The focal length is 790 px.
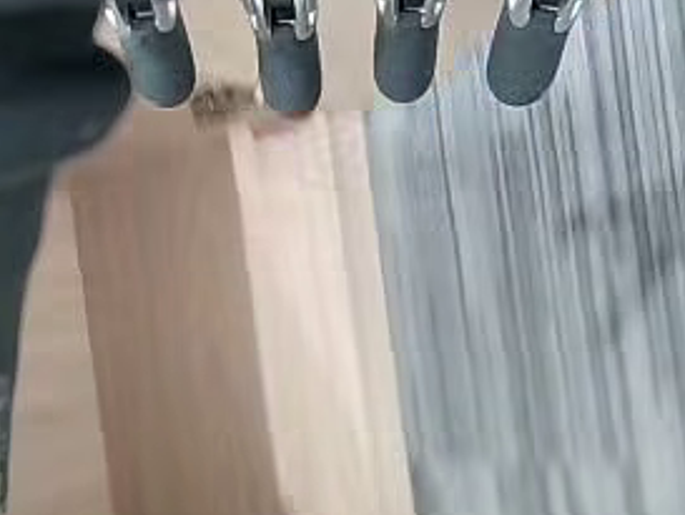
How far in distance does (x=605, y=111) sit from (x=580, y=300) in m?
0.153

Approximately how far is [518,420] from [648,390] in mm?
109

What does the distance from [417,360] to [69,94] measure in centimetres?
70.9

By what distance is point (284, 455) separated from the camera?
29.40 inches

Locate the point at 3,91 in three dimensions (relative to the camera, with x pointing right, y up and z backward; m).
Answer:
(-0.022, 0.011, -0.050)

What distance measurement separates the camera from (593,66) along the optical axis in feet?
2.193

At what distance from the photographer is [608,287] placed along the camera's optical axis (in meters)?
0.667

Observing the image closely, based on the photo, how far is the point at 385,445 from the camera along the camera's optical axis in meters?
0.732

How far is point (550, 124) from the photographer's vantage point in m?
0.687

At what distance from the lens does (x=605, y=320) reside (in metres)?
0.668

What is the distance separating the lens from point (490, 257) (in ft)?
2.347

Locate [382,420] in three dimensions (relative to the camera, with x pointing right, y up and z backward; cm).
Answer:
(3.6, -15.1, -73.3)

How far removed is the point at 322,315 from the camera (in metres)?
0.730

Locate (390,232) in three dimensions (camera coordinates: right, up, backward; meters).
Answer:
(0.044, 0.023, -0.762)

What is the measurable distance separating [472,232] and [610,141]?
0.440 ft

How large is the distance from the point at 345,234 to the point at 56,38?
677 mm

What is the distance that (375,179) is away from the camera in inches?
30.23

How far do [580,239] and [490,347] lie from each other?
12.1cm
